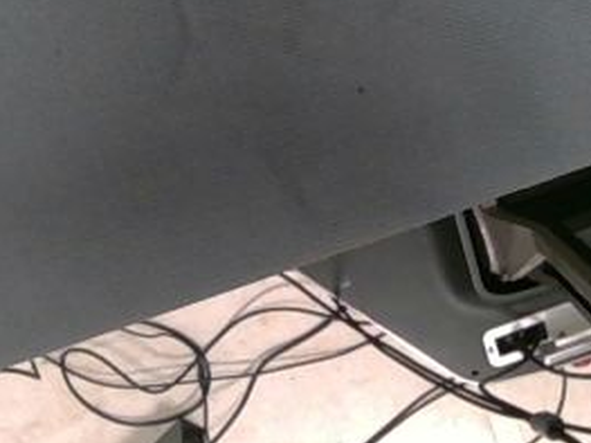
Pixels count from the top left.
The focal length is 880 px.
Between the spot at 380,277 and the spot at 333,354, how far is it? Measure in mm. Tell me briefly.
Best guess: 420 millimeters.
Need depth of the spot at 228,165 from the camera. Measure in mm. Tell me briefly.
Depth: 207 millimeters.
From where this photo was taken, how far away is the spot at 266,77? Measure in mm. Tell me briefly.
197 millimeters or so.
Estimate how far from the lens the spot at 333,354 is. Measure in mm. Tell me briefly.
Somewhere near 1299 millimeters.
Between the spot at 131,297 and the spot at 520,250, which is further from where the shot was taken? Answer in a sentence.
I think the spot at 520,250.
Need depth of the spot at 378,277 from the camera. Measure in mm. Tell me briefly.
Roughly 903 millimeters.
